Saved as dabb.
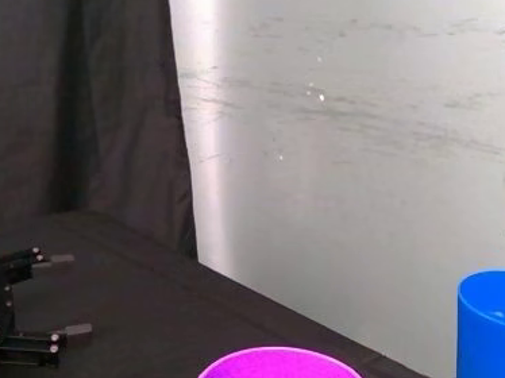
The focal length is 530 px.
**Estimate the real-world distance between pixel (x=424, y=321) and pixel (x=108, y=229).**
Taking depth into account, pixel (x=424, y=321) and pixel (x=108, y=229) are 51.0 centimetres apart.

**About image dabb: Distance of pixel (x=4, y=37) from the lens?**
The range from the camera to pixel (x=4, y=37) is 77.5 centimetres.

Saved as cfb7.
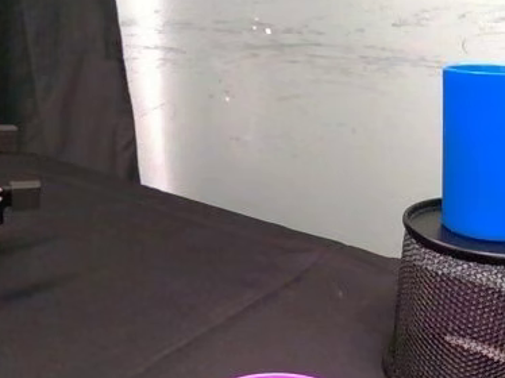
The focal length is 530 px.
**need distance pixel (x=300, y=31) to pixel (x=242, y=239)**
The distance separating pixel (x=300, y=31) and pixel (x=242, y=239) is roughly 42.6 centimetres.

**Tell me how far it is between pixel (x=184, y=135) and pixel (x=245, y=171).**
From pixel (x=184, y=135) to pixel (x=245, y=171) it is 15.7 centimetres.

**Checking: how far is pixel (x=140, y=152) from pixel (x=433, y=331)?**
A straight line from pixel (x=140, y=152) to pixel (x=433, y=331) would be 91.6 centimetres long.

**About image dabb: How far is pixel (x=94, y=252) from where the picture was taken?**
The camera is separated from pixel (x=94, y=252) by 73.4 centimetres.

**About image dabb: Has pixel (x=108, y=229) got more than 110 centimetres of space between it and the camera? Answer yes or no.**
no

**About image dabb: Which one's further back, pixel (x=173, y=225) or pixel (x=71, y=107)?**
When pixel (x=173, y=225) and pixel (x=71, y=107) are compared by camera distance, the farther is pixel (x=173, y=225).

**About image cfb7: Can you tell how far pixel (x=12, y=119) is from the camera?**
Pixel (x=12, y=119) appears at a camera distance of 86.3 centimetres.

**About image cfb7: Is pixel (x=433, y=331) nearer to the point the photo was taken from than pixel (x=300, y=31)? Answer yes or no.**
yes

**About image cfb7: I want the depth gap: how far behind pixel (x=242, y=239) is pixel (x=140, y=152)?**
Compared with pixel (x=242, y=239), pixel (x=140, y=152) is farther from the lens by 60.6 centimetres.

